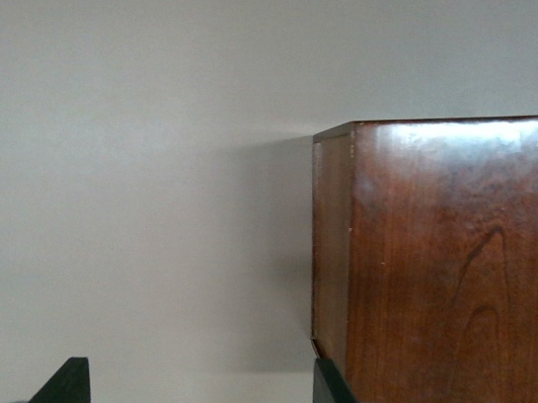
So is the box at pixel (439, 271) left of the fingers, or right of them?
right
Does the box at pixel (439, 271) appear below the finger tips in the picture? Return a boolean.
false
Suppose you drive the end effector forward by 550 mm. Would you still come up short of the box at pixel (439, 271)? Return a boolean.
false
